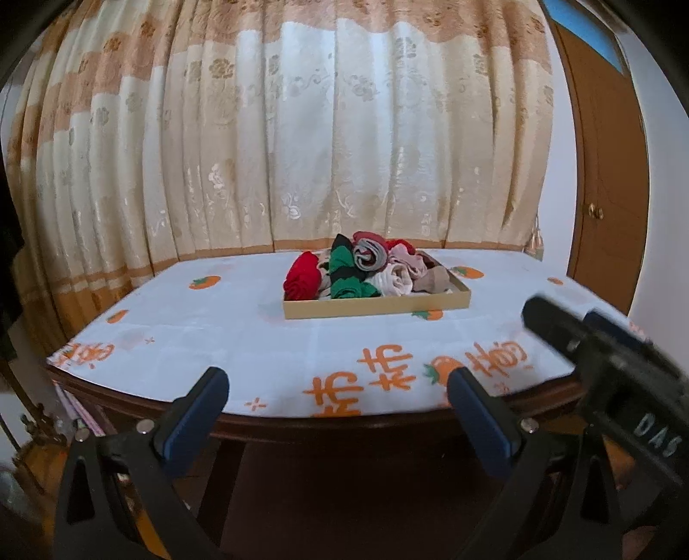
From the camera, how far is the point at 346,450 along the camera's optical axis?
0.239 metres

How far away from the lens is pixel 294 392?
260 millimetres

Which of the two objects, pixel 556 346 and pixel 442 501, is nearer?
pixel 556 346

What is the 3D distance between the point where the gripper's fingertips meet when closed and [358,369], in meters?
0.168

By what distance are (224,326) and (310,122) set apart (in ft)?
1.784

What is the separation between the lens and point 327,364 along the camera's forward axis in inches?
11.88

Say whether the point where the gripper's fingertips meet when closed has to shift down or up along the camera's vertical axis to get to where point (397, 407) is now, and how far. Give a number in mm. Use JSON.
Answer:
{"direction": "down", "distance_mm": 74}

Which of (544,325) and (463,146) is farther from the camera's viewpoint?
(463,146)

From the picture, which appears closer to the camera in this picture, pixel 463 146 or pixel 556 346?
pixel 556 346

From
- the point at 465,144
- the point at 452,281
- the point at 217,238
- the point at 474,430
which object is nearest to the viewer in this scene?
the point at 474,430

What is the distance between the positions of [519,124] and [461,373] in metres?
0.872

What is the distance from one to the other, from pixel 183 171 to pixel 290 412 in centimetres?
72.0

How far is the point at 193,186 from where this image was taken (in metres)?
0.632

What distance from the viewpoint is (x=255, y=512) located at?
9.21 inches

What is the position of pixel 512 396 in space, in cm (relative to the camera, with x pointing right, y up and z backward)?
(19.1, -11.0, -22.1)

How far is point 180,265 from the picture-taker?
2.320 ft

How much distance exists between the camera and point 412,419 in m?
0.224

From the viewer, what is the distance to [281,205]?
685 millimetres

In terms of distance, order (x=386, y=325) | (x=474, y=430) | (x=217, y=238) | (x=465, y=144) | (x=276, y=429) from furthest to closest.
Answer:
(x=217, y=238) → (x=465, y=144) → (x=386, y=325) → (x=276, y=429) → (x=474, y=430)

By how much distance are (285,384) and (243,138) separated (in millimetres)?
631

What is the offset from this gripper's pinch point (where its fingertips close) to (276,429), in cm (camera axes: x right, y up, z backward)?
(-5.8, -9.6, -9.7)

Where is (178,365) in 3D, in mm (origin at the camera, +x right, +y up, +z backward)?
(-206, -93, -292)

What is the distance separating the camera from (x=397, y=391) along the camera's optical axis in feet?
0.829

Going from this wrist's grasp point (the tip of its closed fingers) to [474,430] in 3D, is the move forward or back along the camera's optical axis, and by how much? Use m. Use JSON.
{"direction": "back", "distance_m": 0.055}

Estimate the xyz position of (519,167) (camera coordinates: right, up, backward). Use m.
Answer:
(0.560, 0.389, -0.585)

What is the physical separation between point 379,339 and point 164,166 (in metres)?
0.764

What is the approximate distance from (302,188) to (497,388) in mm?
637
